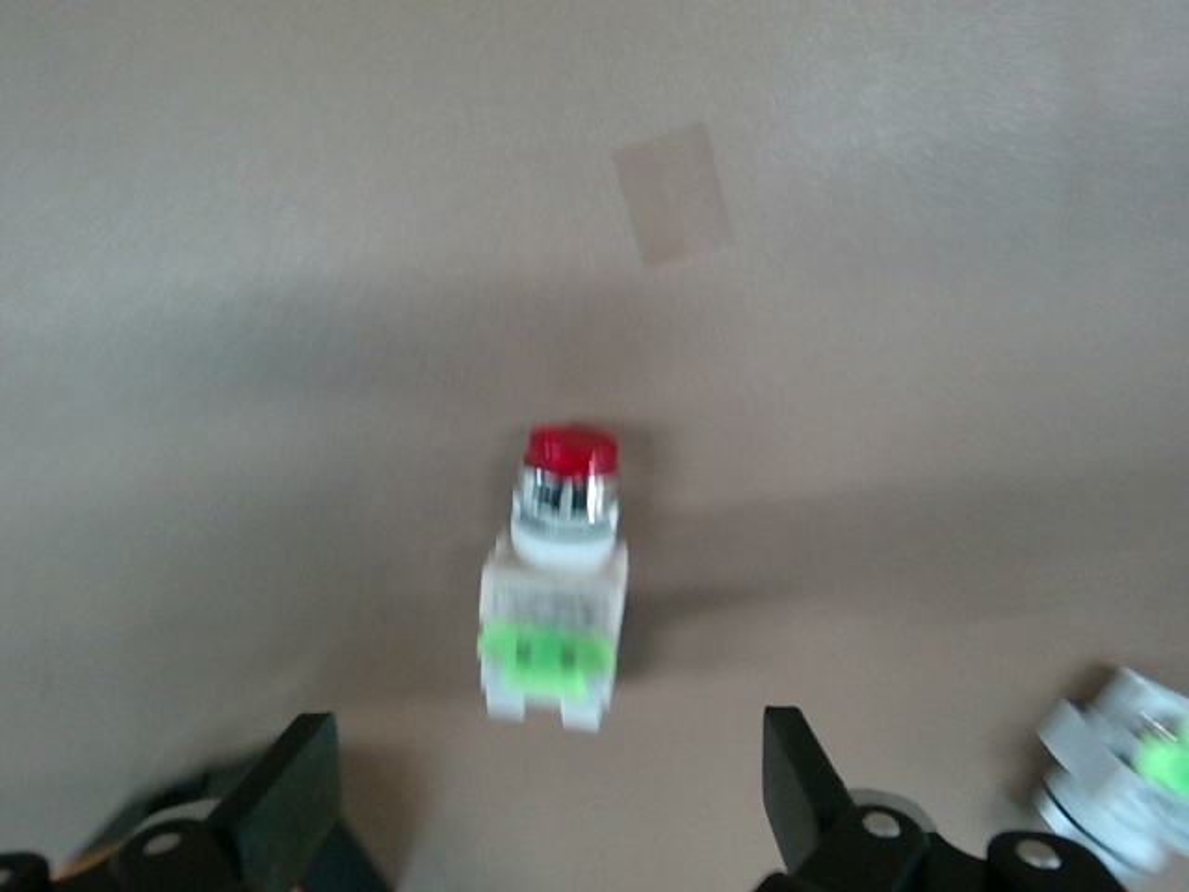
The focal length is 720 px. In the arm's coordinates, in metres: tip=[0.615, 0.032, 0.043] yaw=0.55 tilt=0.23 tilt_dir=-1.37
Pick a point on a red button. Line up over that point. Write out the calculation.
Red button: pixel (554, 593)
Spot straight below the gripper: (571, 647)
Offset right in the picture ≈ -0.004 m
Offset up in the picture ≈ 0.016 m
Picture right, in the arm's axes = (cos(yaw), sin(yaw)) = (cos(0.55), sin(0.55)) = (0.853, 0.523)
Picture up, in the arm's axes = (-sin(yaw), cos(yaw)) = (-0.523, 0.853)
Move = offset right × picture right + offset up × picture up = -0.004 × (0.853, 0.523) + 0.016 × (-0.523, 0.853) = (-0.012, 0.012) m
New position = tip + move = (0.615, 0.032) + (-0.012, 0.012) = (0.603, 0.044) m
Length of the move = √((-0.012)² + 0.012²) = 0.017 m
Lined up to begin with (within 0.02 m)? 0.017 < 0.02, so yes
